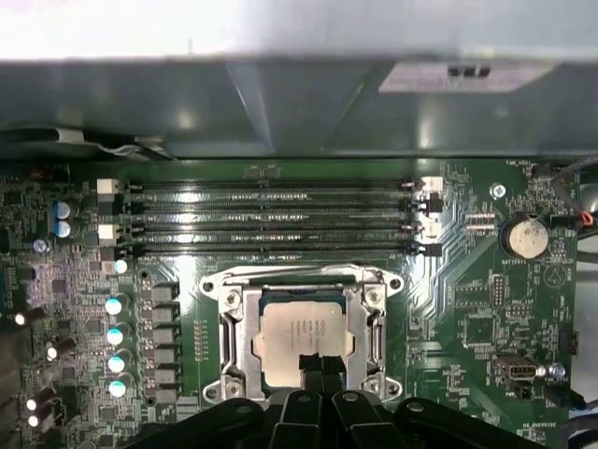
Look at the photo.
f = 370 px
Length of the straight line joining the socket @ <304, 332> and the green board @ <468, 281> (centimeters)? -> 8.9
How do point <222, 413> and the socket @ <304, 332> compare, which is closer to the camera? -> point <222, 413>
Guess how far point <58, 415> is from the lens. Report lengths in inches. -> 7.1
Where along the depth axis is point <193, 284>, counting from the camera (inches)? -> 7.4
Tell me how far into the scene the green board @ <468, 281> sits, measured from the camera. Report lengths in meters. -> 0.191
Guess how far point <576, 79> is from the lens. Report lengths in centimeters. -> 7.6
